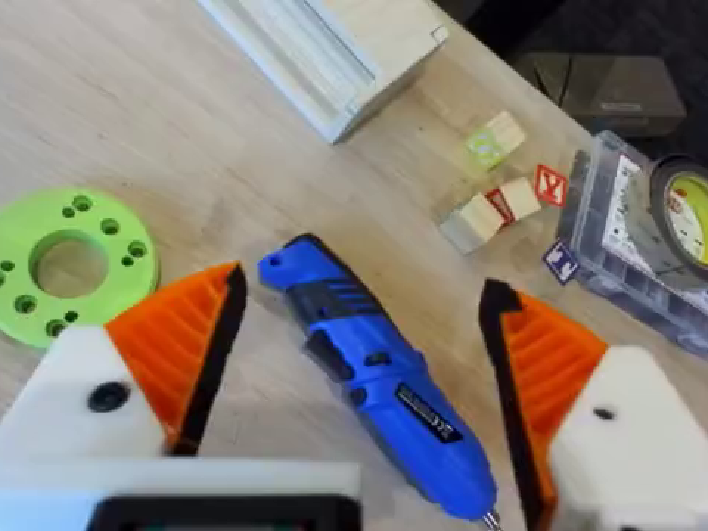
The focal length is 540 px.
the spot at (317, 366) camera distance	34 centimetres.
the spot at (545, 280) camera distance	43 centimetres.
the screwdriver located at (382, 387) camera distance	31 centimetres.
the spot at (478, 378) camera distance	39 centimetres.
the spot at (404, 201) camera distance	40 centimetres.
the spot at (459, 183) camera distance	43 centimetres.
